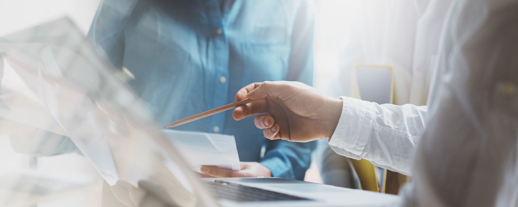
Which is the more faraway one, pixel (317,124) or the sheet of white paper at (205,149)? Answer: pixel (317,124)
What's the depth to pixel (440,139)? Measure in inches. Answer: 14.1in
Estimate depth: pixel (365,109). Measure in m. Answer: 0.762m
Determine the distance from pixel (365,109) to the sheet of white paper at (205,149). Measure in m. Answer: 0.336m
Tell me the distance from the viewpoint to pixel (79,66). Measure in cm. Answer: 39.1cm
